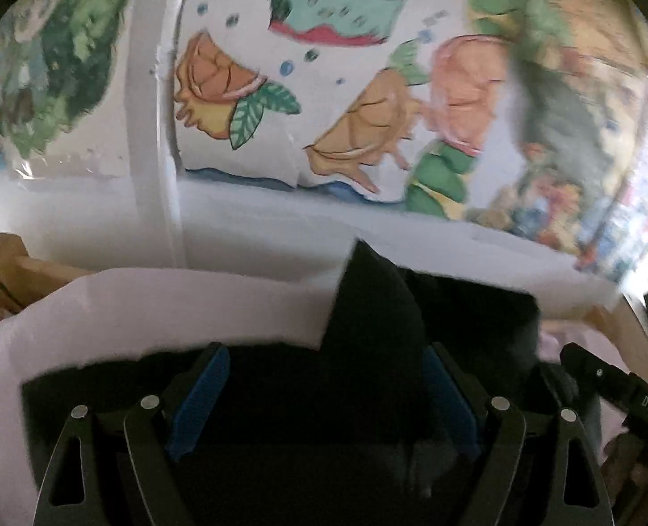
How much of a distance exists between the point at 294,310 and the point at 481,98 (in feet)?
0.775

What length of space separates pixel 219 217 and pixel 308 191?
0.087m

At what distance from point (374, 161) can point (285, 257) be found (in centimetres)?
12.7

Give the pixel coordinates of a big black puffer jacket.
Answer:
[380,327]

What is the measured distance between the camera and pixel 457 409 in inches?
2.83

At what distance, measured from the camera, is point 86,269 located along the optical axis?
267 mm

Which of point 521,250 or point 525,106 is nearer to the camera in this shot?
point 525,106

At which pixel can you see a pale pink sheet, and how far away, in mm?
[143,313], 170 mm

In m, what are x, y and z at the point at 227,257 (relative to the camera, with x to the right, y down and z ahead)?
(-0.099, -0.006, 0.266)

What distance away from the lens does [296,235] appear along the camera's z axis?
25.2cm

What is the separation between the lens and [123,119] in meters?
0.162

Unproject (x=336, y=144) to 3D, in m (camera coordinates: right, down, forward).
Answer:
(0.010, -0.089, 0.190)

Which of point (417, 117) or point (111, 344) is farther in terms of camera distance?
point (417, 117)

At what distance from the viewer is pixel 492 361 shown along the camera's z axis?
0.174 m

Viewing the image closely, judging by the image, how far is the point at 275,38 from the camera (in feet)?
0.448

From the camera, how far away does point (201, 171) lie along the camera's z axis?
202 mm

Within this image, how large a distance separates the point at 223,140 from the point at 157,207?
0.332 ft

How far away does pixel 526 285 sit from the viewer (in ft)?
1.021

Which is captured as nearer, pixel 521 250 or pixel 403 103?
pixel 403 103
